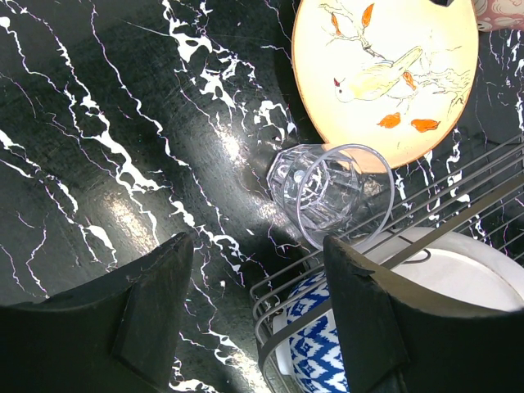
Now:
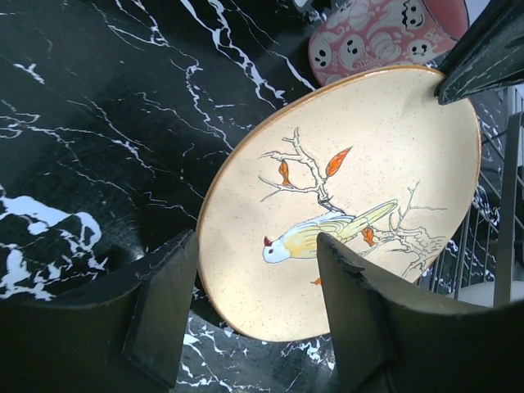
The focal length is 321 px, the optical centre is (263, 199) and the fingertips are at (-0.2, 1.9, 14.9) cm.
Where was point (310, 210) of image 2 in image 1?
[359, 54]
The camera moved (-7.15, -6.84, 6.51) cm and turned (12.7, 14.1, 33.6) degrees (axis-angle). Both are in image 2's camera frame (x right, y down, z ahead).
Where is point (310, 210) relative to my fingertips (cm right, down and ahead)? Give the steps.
Match in image 1: (359, 54)
Lens distortion: small
With the camera's turn undone = (359, 54) rotated by (-12.7, -14.1, -33.6) degrees = (210, 127)
Parallax in x = 210 - 310 = -100 px
Pixels from centre = 210 - 263 = -53 px
Depth = (focal length * move right - pixels from centre * move ahead) / parallax = (321 * (-7.15) - (-53) * 6.51) / (-100) = (-2295.15 - (-345.03)) / (-100) = -1950.12 / (-100) = 19.5 cm
Right of the camera = (x - centre x) * depth / focal length = (310 - 263) * 19.5 / 321 = 2.9 cm
Down from the camera = (y - centre y) * depth / focal length = (210 - 199) * 19.5 / 321 = 0.7 cm
Offset = (right, down, depth) - fingertips = (2.9, 0.7, 19.5) - (-0.2, 1.9, 14.9) = (3.1, -1.2, 4.6) cm
Between the fingers? no
